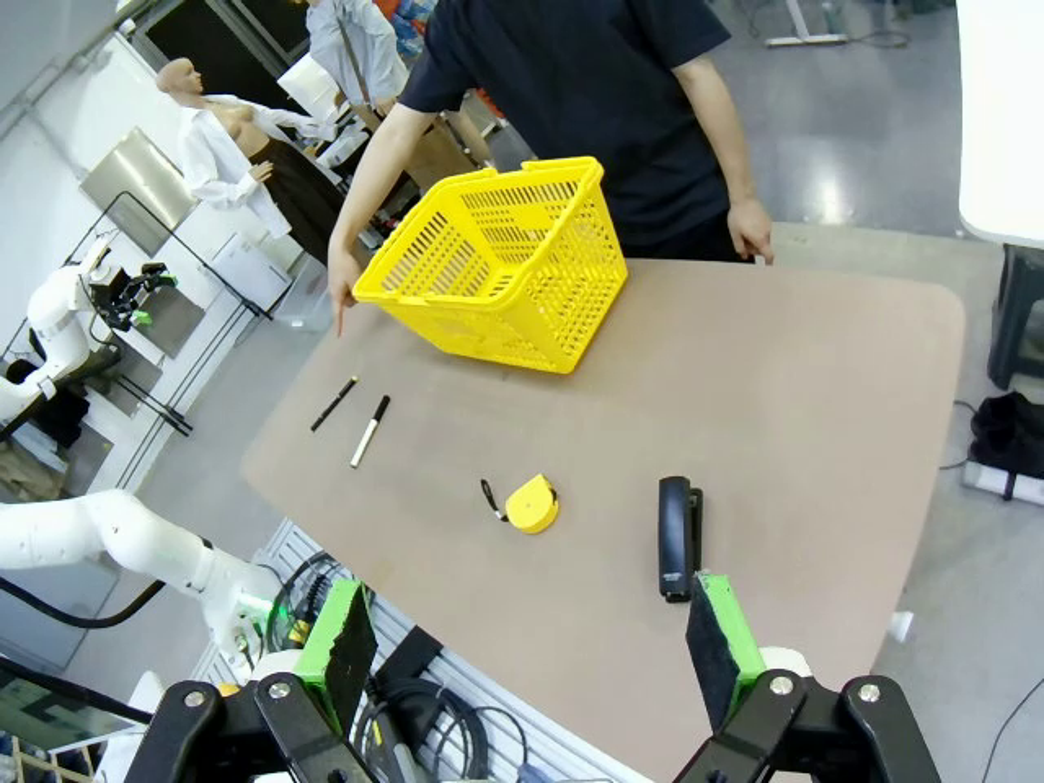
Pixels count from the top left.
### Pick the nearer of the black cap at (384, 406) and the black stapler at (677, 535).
black stapler

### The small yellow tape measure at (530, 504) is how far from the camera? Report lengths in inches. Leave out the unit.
26.4

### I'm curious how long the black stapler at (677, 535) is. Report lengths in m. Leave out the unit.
0.118

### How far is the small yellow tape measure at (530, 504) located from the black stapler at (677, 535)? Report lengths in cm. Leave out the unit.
19.8

